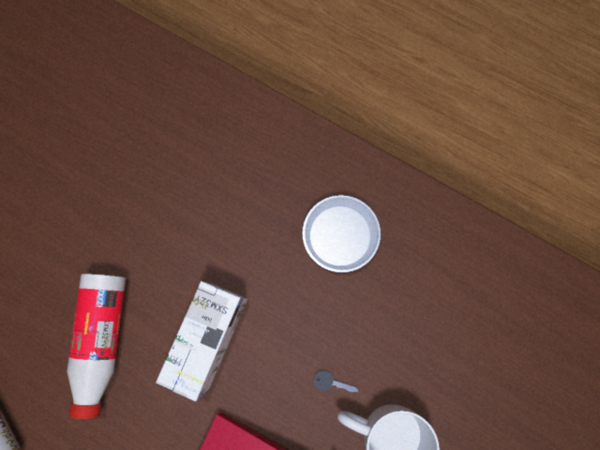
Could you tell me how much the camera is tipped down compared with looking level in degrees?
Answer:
80
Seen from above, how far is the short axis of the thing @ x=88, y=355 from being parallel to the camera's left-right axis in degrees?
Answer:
6
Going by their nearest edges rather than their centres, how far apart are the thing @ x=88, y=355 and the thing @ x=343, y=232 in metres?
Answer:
0.20
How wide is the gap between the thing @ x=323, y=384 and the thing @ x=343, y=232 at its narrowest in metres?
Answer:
0.11
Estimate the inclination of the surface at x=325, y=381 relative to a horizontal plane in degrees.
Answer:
0
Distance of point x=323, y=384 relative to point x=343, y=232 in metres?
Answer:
0.17
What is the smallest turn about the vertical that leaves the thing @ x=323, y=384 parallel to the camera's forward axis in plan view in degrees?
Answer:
62
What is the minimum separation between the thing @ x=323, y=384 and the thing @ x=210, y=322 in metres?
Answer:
0.10
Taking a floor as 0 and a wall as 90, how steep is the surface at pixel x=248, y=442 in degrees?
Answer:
13
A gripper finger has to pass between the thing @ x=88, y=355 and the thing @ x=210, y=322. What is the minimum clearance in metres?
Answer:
0.06
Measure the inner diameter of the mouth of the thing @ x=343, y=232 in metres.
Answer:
0.08
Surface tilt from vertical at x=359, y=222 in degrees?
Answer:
89
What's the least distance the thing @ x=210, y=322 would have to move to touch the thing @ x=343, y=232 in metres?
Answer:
0.09
